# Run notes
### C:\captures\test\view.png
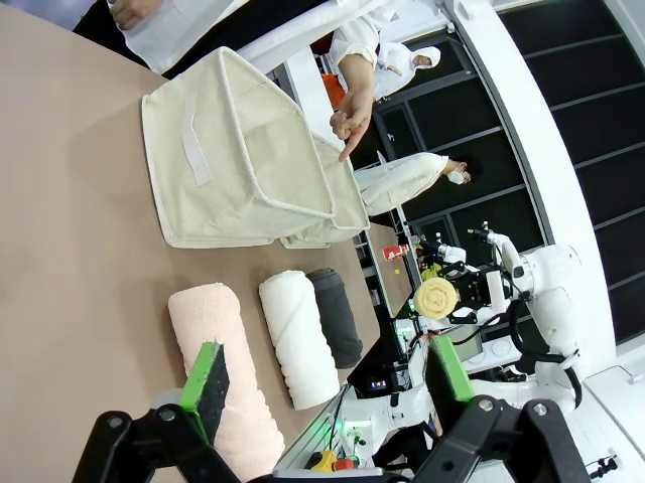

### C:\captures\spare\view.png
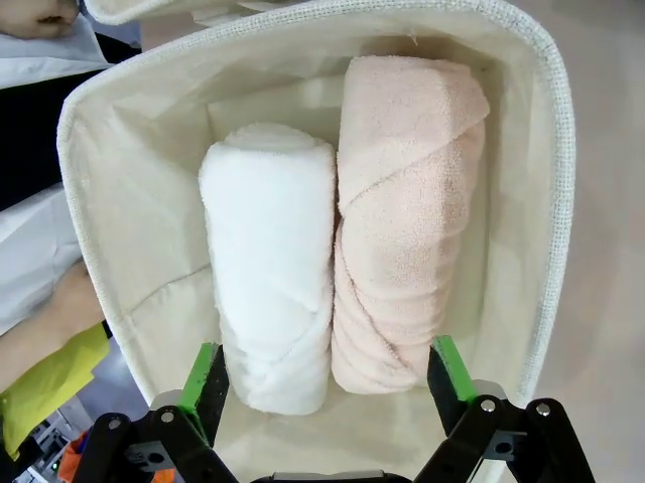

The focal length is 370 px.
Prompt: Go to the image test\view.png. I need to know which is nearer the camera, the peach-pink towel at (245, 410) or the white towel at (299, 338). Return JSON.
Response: {"estimate": "peach-pink towel"}

